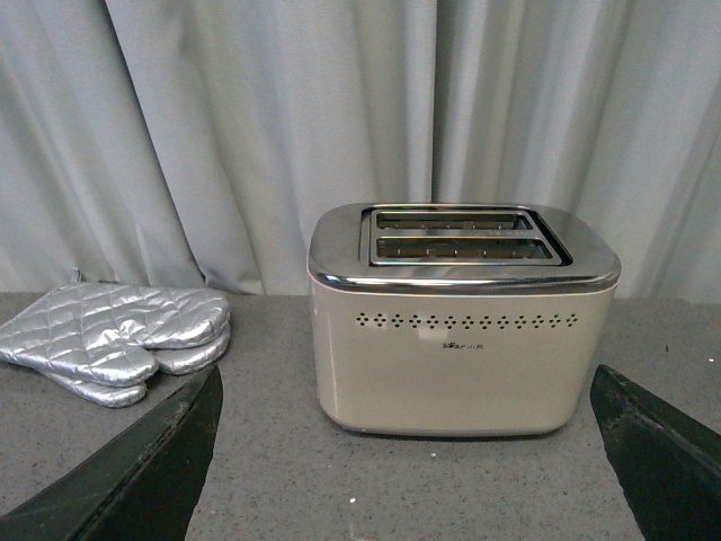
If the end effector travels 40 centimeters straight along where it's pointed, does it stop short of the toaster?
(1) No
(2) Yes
1
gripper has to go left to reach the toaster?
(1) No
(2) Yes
1
